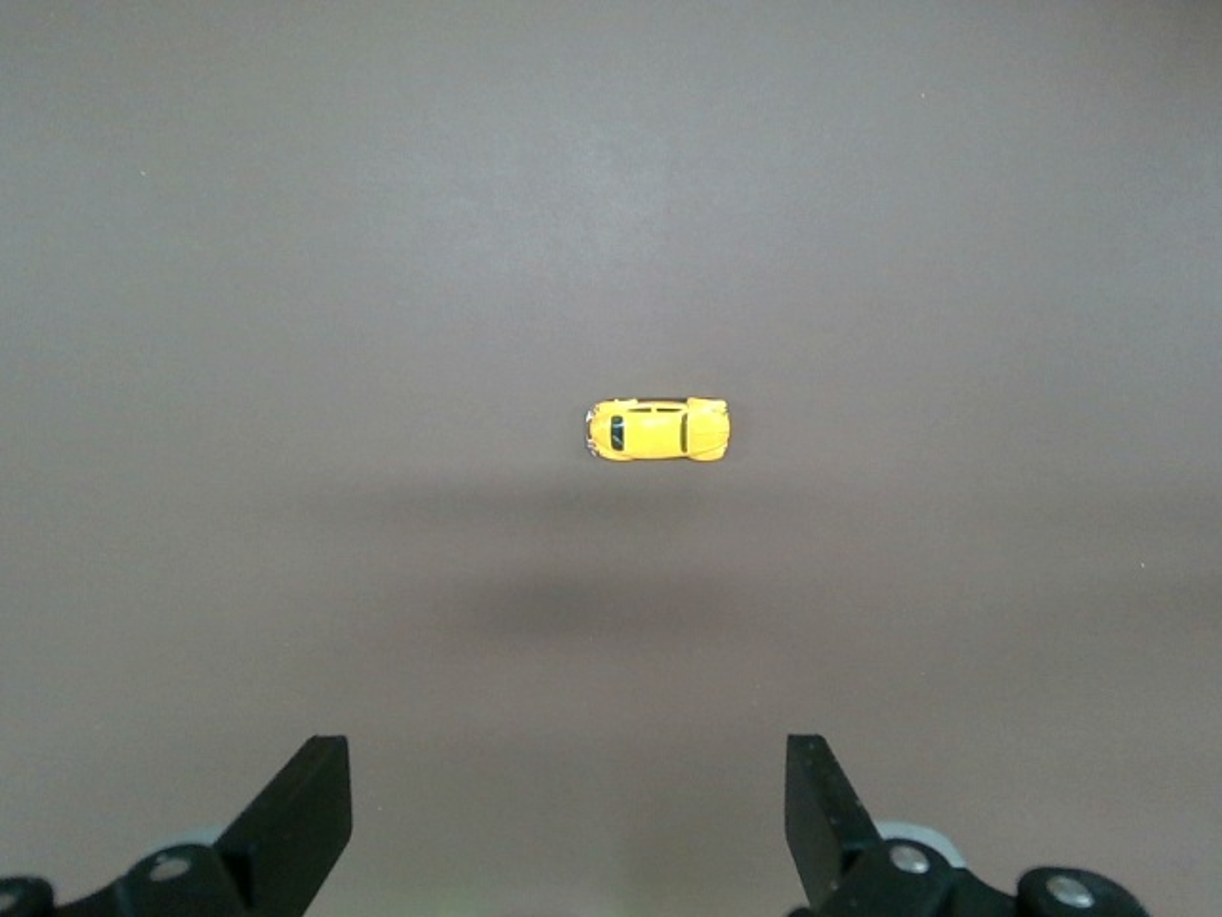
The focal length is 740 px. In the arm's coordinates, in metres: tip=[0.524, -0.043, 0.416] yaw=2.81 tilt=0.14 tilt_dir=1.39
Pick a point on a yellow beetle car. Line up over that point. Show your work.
Yellow beetle car: at (625, 428)
Spot straight below the gripper: (590, 427)
Error right in the picture ≈ 0.026 m
Error up in the picture ≈ 0.002 m
Picture right, in the arm's axes = (cos(yaw), sin(yaw)) = (cos(2.81), sin(2.81)) = (-0.946, 0.326)
Picture up, in the arm's axes = (-sin(yaw), cos(yaw)) = (-0.326, -0.946)
Move = error right · picture right + error up · picture up = 0.026 · (-0.946, 0.326) + 0.002 · (-0.326, -0.946) = (-0.025, 0.007) m
Goal = tip + move = (0.524, -0.043) + (-0.025, 0.007) = (0.499, -0.036) m
Length of the move = √((-0.025)² + 0.007²) = 0.026 m
Lined up already (within 0.02 m)? 0.026 ≥ 0.02, so no
